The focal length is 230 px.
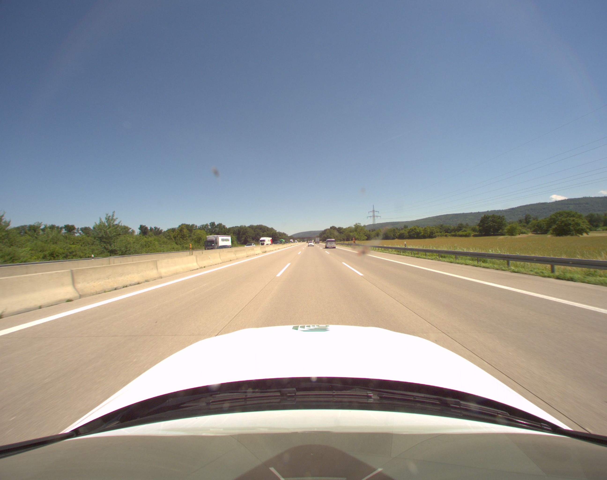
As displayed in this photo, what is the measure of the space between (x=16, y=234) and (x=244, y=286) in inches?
1484

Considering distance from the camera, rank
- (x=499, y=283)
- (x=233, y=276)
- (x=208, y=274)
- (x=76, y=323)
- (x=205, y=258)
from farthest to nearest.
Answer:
(x=205, y=258)
(x=208, y=274)
(x=233, y=276)
(x=499, y=283)
(x=76, y=323)

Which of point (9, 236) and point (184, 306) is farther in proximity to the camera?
point (9, 236)

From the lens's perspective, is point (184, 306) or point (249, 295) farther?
point (249, 295)

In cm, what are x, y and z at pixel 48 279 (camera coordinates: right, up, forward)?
(-675, -105, 591)

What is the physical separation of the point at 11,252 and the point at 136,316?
109ft

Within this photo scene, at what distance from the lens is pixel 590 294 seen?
19.3 ft

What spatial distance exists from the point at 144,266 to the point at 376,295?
9.14 m

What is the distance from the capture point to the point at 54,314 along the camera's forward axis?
5002mm

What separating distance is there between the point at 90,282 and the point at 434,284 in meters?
10.9

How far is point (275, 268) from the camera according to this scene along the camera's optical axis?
41.7ft

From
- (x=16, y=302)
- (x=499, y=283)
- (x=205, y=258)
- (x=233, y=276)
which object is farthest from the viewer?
(x=205, y=258)

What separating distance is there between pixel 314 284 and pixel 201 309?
149 inches

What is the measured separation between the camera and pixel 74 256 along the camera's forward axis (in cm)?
3035

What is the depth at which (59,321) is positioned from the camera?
453cm

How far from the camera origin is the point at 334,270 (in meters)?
11.6

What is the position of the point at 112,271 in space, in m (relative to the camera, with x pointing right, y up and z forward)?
(-6.72, -1.12, 7.80)

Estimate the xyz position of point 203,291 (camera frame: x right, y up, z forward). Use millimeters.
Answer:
(-3213, -1623, 7009)

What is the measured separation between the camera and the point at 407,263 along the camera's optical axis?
14.5 m

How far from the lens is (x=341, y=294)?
20.8 ft

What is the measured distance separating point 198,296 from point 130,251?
42.7 meters

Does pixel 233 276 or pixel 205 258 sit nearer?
pixel 233 276

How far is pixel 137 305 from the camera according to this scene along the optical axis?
5643 mm
